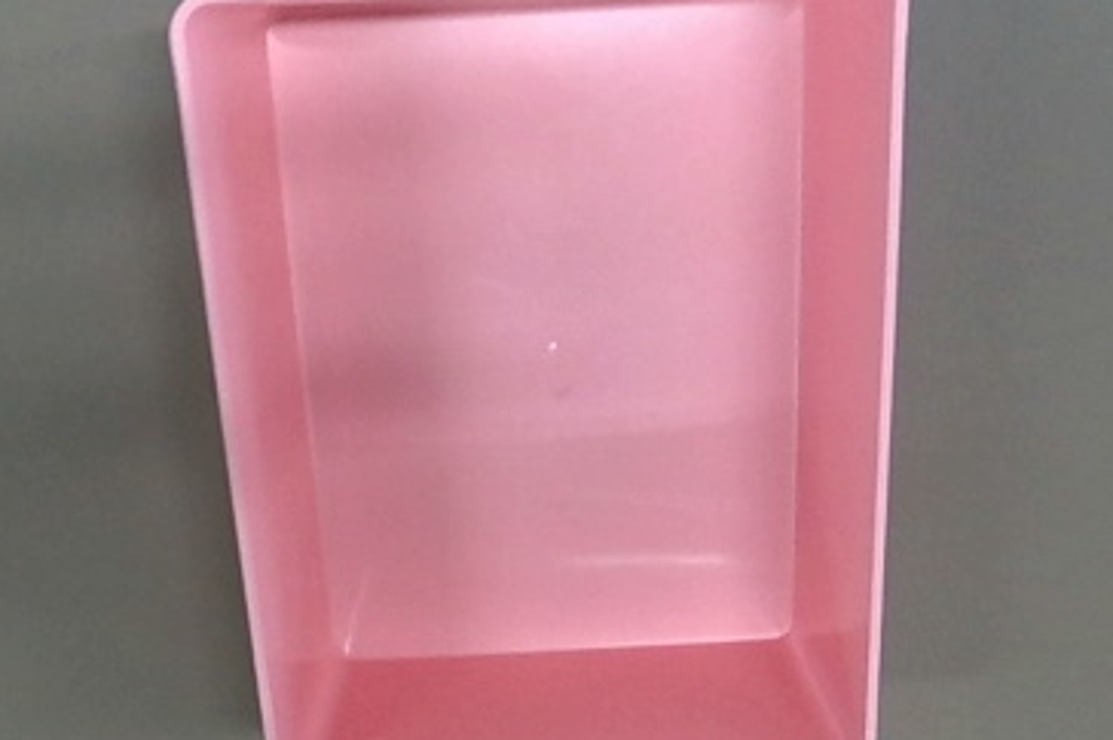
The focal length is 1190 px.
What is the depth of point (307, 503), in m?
0.53
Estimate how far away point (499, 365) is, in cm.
52.3
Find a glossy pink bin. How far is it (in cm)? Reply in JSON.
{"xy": [548, 233], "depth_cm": 50.5}
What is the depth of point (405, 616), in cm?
56.1
